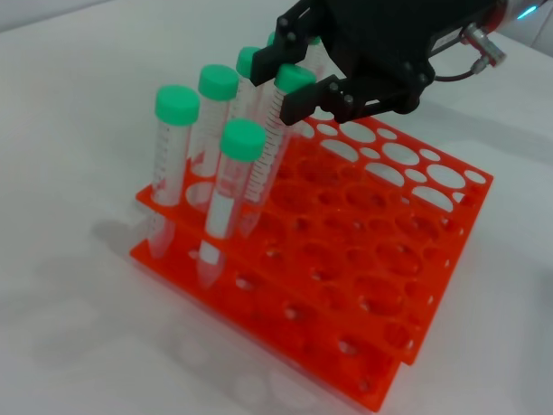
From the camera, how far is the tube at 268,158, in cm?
Estimated at 30.3 cm.

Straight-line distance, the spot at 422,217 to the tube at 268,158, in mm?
Just about 124 mm.

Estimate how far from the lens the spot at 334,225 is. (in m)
0.336 m from the camera.

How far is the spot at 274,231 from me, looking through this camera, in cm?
I'd estimate 31.4 cm.

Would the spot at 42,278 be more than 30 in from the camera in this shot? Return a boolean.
false

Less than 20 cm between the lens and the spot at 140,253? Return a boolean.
false

